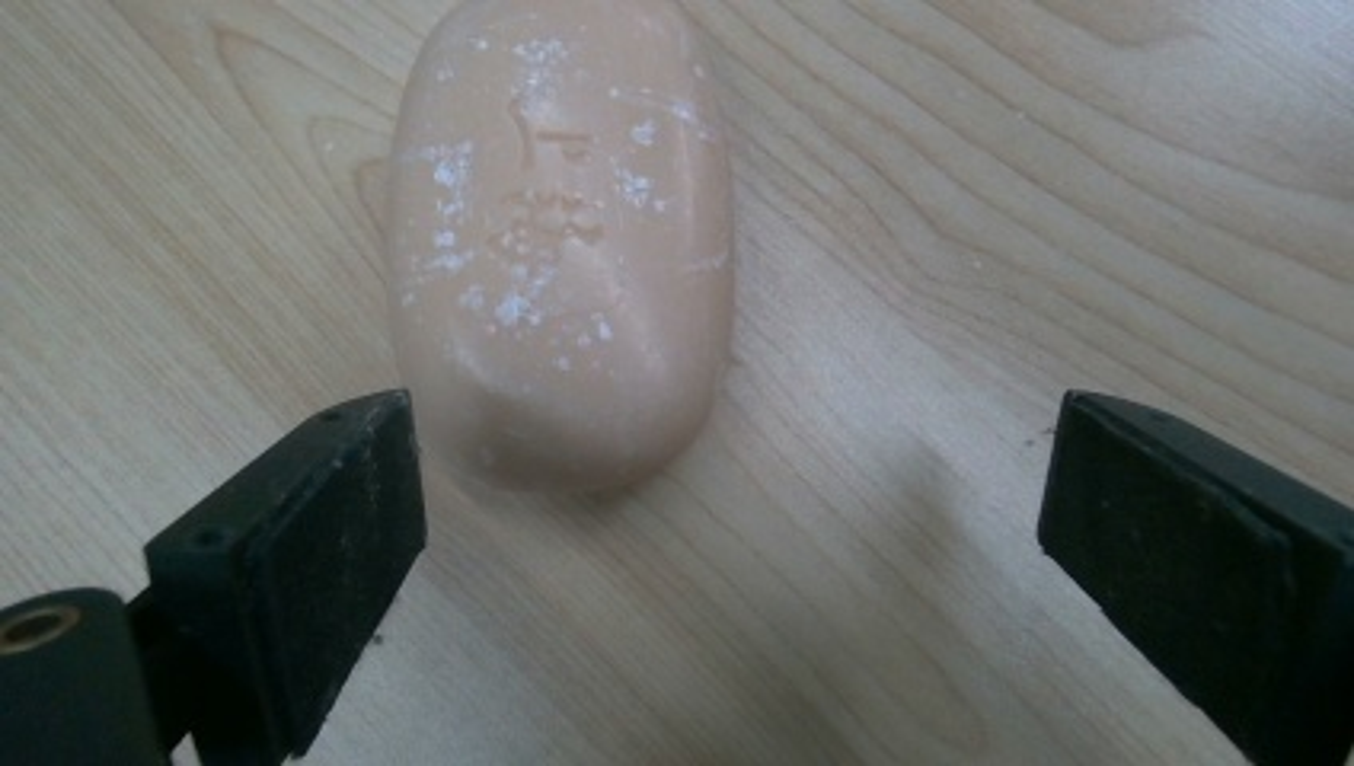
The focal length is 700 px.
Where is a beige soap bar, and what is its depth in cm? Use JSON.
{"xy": [560, 218], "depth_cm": 10.5}
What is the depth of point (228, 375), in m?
0.13
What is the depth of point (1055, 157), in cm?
13.2
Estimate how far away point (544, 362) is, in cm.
10.2
